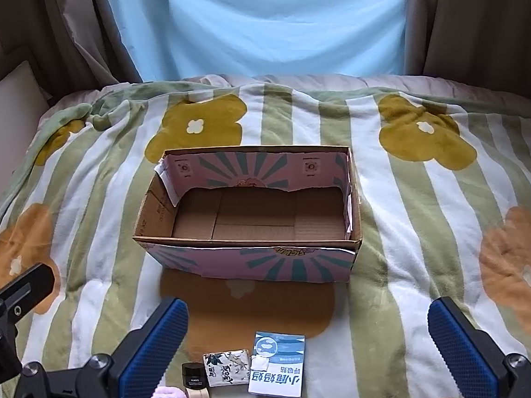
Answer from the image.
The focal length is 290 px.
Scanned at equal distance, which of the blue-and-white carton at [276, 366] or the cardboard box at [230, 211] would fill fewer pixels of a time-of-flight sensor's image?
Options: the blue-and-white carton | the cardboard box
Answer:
the blue-and-white carton
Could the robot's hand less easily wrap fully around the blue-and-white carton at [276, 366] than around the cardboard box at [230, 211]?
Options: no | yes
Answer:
no
